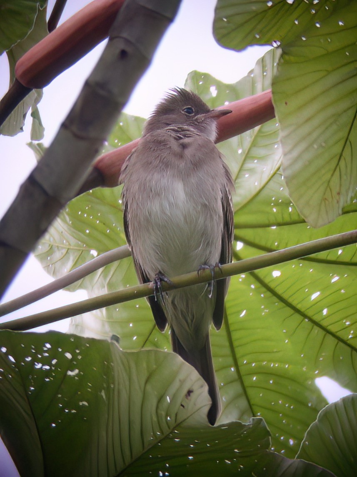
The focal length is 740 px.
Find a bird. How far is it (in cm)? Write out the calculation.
Location: (181, 223)
Edge pixels: (172, 89), (210, 423)
Size in the image = √((210 − 172)² + (423 − 89)²) = 336 px
True size ≈ 15.5 cm
Distance from the camera = focal length × true size ÷ size in the image = 740 × 15.5 ÷ 336 = 34.1 cm
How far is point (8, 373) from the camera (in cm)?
23.0
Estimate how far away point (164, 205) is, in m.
0.332
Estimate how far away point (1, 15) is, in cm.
24.6
